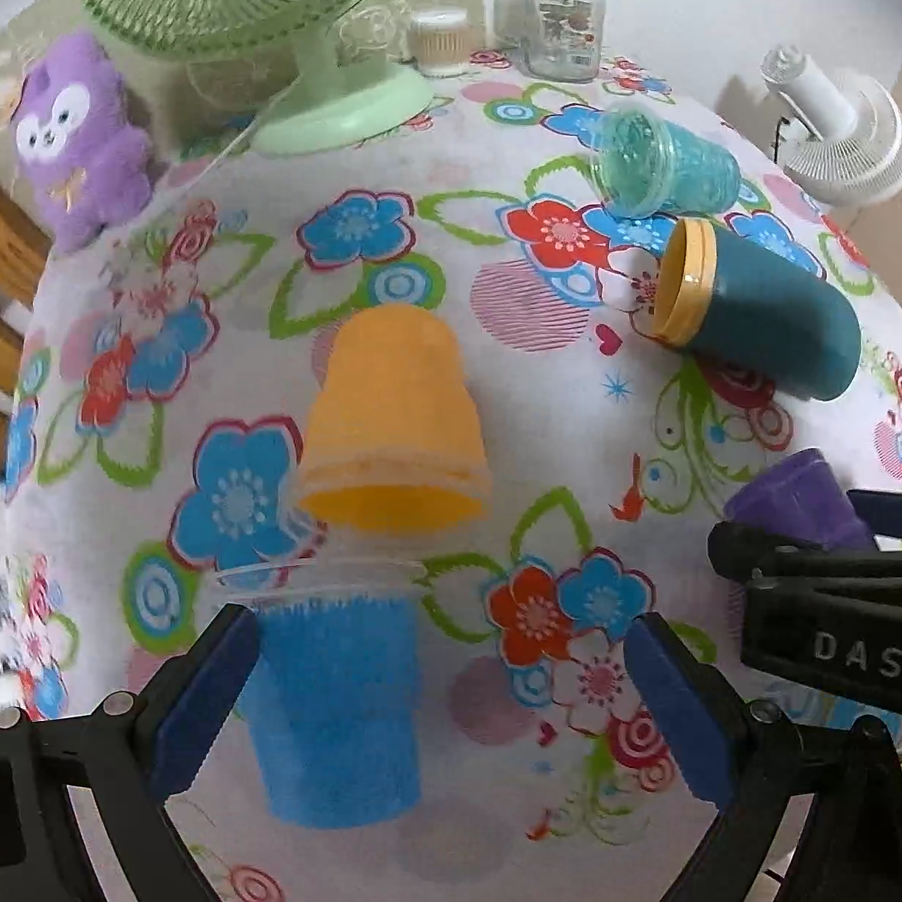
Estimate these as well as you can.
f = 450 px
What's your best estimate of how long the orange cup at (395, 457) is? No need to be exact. 9 cm
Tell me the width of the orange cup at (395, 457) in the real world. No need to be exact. 6 cm
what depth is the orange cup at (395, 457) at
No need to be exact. 12 cm
